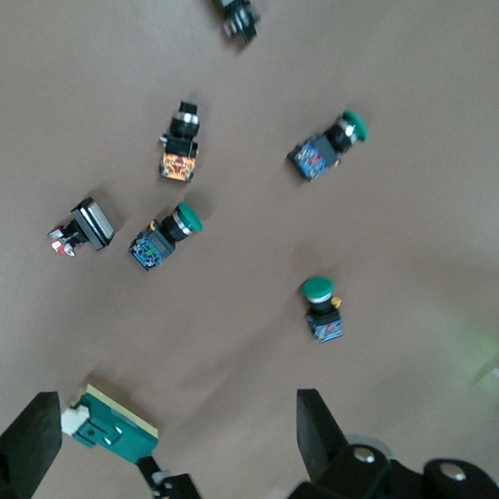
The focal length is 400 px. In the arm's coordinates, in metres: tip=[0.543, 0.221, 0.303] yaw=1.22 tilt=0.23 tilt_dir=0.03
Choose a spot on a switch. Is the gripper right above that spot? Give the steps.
Switch: pixel (114, 426)
Where the gripper would land: (168, 221)
Offset right in the image ~ -0.076 m
Offset up in the image ~ -0.256 m
Image right, in the arm's axes = (cos(yaw), sin(yaw)) = (cos(1.22), sin(1.22)) = (0.344, 0.939)
Image up, in the arm's axes = (-sin(yaw), cos(yaw)) = (-0.939, 0.344)
Move = offset right * image right + offset up * image up = -0.076 * (0.344, 0.939) + (-0.256) * (-0.939, 0.344) = (0.214, -0.159) m
Goal = tip + move = (0.543, 0.221) + (0.214, -0.159) = (0.757, 0.062) m
Distance to move = sqrt(0.214**2 + (-0.159)**2) = 0.267 m
Lined up (within 0.02 m)? 0.267 >= 0.02, so no
